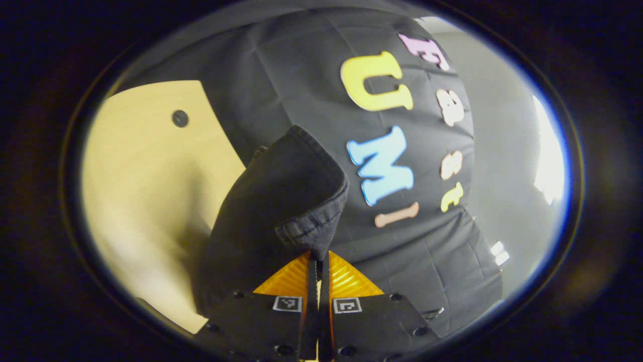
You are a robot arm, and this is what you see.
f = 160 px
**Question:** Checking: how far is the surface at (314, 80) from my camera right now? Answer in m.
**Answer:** 0.507m

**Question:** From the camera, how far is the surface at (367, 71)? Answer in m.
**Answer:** 0.496m

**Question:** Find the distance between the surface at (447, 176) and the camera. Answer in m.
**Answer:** 0.755m

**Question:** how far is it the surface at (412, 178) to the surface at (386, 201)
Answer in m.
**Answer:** 0.193m

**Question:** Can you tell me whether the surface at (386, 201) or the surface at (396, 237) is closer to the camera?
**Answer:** the surface at (386, 201)

